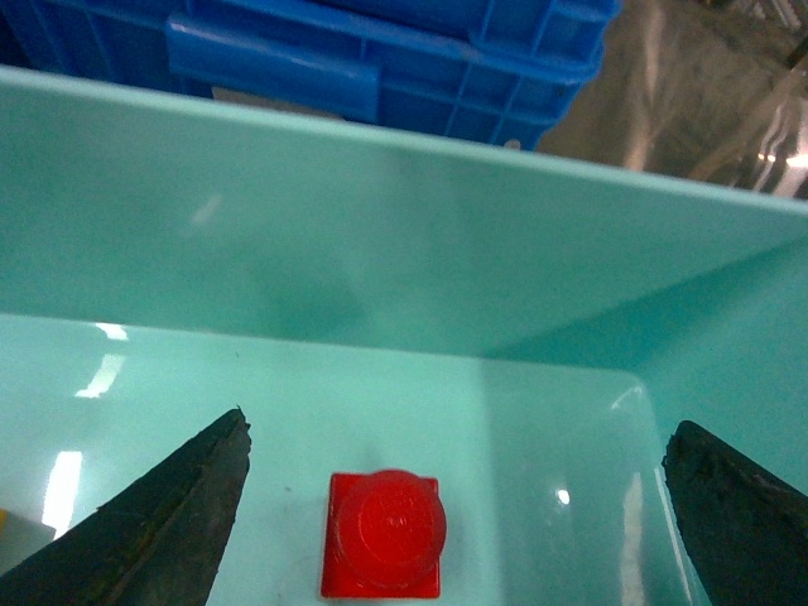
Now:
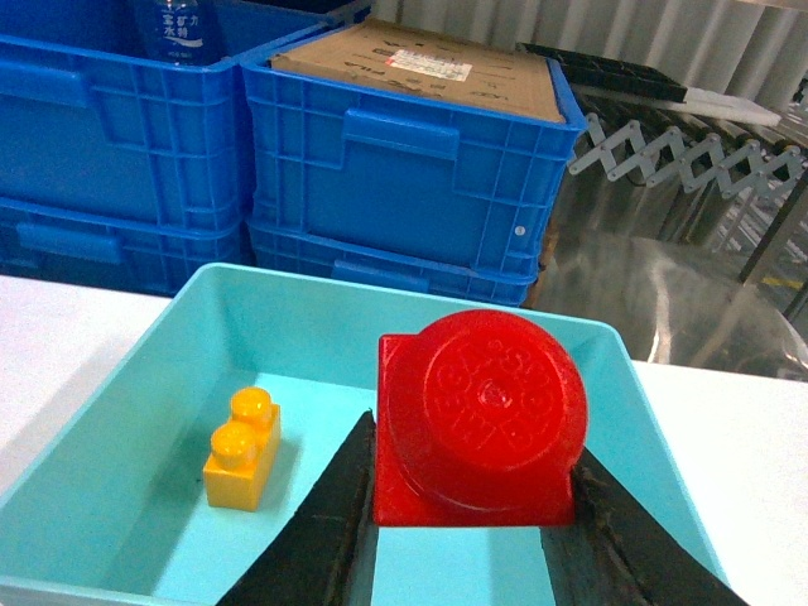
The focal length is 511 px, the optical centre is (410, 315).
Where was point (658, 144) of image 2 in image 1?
out of view
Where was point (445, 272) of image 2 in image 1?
[415, 50]
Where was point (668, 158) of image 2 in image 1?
out of view
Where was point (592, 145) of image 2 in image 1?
out of view
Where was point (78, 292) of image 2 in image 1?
out of view
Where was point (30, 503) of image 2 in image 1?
out of view
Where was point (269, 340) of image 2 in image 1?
out of view
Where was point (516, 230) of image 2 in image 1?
out of view
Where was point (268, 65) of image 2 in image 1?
out of view
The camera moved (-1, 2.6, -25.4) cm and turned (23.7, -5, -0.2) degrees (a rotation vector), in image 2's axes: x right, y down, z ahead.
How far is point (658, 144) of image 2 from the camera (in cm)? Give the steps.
Same point in image 1: out of view, so can't triangulate
Depth by eye ~ 129.1 cm
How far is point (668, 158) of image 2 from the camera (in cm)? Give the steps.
Same point in image 1: out of view, so can't triangulate
Depth by eye ~ 132.5 cm
